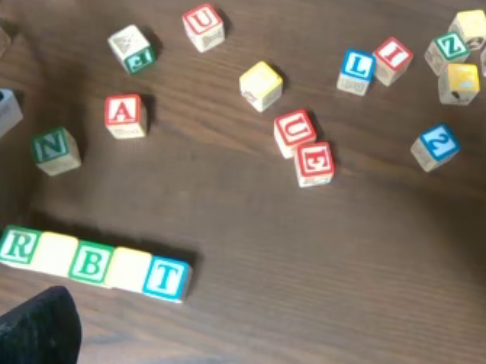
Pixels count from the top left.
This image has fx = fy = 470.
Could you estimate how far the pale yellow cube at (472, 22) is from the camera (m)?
0.491 m.
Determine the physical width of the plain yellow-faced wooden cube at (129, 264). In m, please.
0.030 m.
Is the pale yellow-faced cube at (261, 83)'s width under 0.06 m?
Yes.
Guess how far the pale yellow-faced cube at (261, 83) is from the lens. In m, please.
0.445 m.
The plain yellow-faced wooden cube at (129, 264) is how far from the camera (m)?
0.373 m.
